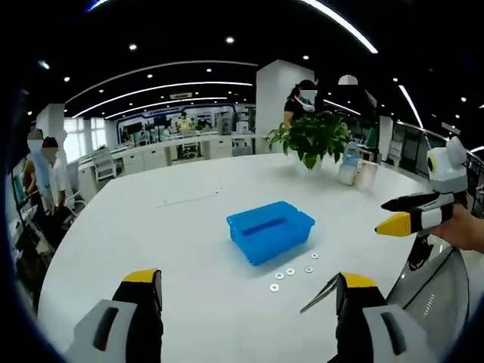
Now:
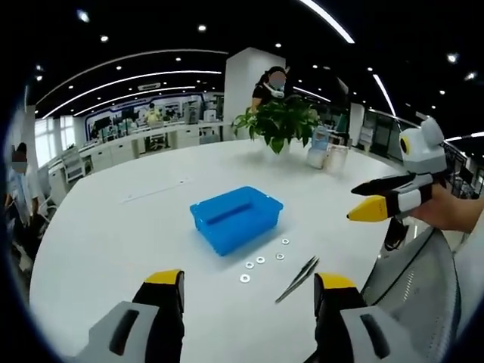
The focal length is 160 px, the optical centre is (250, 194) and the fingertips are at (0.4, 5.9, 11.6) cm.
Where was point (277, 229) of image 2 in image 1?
[307, 244]
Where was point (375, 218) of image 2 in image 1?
[400, 233]
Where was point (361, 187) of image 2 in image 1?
[389, 203]
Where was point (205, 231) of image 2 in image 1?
[239, 241]
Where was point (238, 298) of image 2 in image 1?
[267, 306]
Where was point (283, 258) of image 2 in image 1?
[311, 271]
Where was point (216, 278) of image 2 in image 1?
[247, 286]
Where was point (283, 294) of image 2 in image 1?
[308, 304]
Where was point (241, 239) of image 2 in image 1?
[273, 251]
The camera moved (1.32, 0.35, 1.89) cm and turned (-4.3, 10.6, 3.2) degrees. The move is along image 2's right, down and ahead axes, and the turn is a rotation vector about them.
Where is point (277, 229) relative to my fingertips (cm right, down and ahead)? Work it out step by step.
In image 1: (307, 244)
Lens distortion: small
Without the rotation = (307, 244) rotated by (4.3, -10.6, -3.2) degrees = (277, 227)
Disparity in y = 227 − 229 = -2 px, too small to triangulate
Depth ≈ 35.2 cm
Right of the camera ≈ 6.1 cm
Down from the camera ≈ 7.8 cm
From the fingertips = (right, down, depth) − fingertips = (6.1, 7.8, 35.2) − (0.4, 5.9, 11.6) = (5.7, 1.9, 23.6) cm
Between the fingers? no
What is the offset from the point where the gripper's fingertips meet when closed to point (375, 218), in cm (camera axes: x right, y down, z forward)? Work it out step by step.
In image 1: (400, 233)
Lens distortion: too large to triangulate
Depth ≈ 14.7 cm
Right of the camera ≈ 15.0 cm
Down from the camera ≈ 2.9 cm
From the fingertips = (right, down, depth) − fingertips = (15.0, 2.9, 14.7) − (0.4, 5.9, 11.6) = (14.6, -3.0, 3.1) cm
Between the fingers? no
